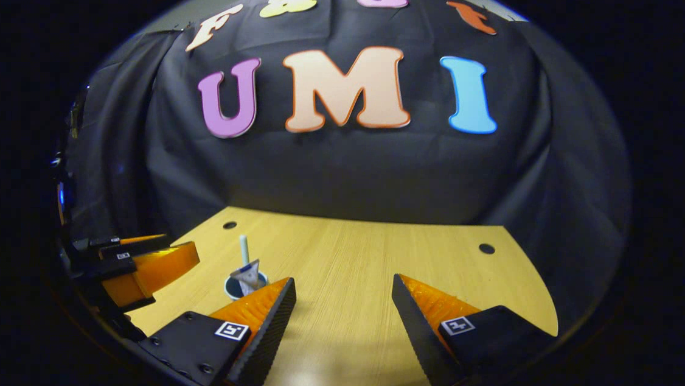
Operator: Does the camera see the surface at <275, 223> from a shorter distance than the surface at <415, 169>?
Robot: nope
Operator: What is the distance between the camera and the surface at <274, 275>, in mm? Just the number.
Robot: 496
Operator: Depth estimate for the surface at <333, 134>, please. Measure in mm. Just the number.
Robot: 575
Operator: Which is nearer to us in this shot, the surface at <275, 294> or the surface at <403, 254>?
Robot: surface at <275, 294>
